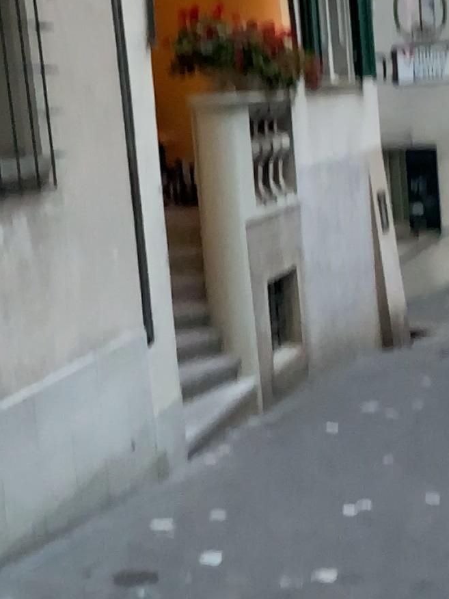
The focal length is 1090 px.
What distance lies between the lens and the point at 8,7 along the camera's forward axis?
15.6 feet

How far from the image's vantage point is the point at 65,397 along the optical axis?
510 centimetres

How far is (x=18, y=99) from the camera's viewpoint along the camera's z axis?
15.8ft

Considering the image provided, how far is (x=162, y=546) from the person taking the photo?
4.80 m

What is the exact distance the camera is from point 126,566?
4565 mm

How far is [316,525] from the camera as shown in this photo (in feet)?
16.3

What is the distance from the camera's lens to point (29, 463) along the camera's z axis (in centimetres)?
480
